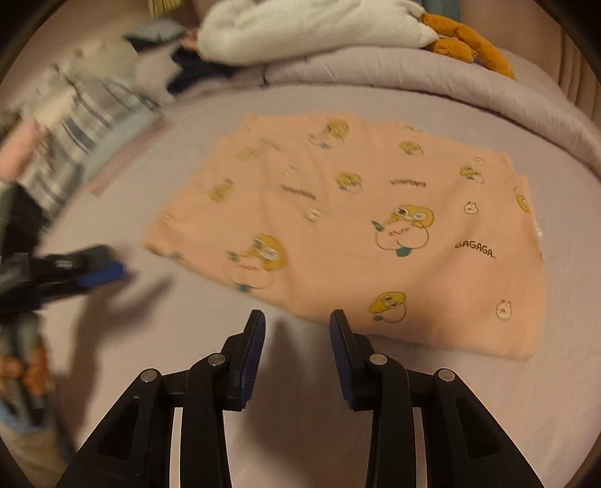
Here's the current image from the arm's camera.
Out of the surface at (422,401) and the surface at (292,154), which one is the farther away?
surface at (292,154)
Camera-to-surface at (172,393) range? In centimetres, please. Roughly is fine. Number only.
6
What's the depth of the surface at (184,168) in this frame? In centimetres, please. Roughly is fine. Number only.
29
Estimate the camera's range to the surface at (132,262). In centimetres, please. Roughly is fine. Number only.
22
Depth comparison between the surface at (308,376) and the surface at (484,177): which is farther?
surface at (484,177)
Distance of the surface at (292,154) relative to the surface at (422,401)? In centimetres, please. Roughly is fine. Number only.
25
